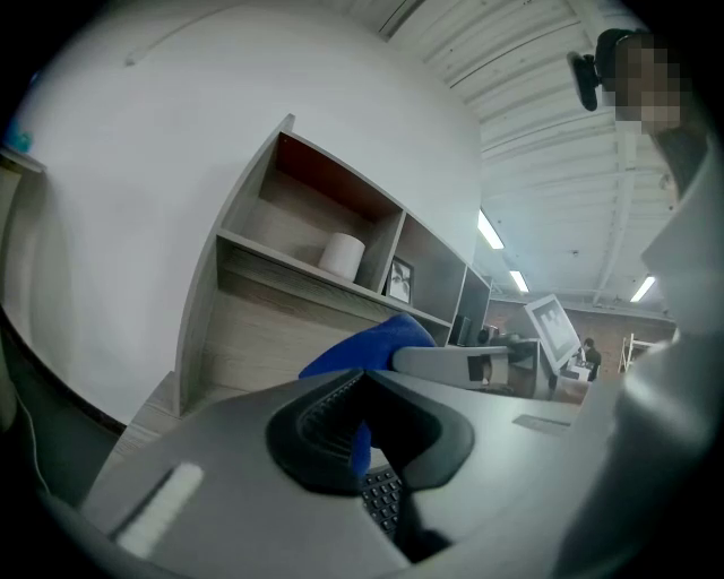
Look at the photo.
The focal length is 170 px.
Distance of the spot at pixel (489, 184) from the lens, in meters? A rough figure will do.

~1.69 m.

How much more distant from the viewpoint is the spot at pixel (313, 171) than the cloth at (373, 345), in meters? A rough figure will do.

~0.18 m.

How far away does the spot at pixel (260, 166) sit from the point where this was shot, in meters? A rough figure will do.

~0.25 m.

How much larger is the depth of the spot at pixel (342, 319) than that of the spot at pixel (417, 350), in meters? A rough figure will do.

~0.33 m.

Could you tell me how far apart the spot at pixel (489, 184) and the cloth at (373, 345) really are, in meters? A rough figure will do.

~2.65 m.

